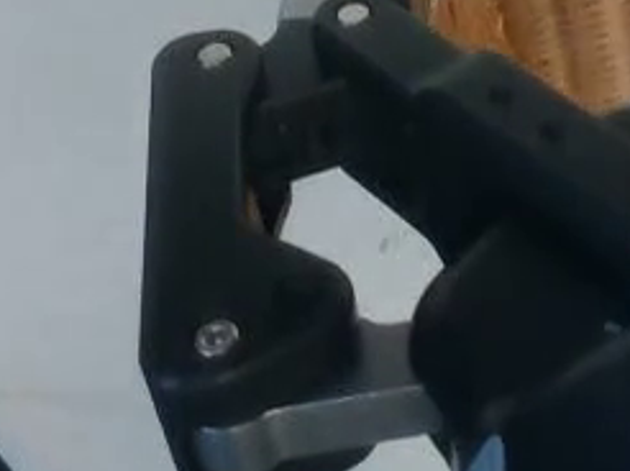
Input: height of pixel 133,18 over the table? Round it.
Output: 0.00 m.
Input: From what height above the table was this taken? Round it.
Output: 0.45 m.
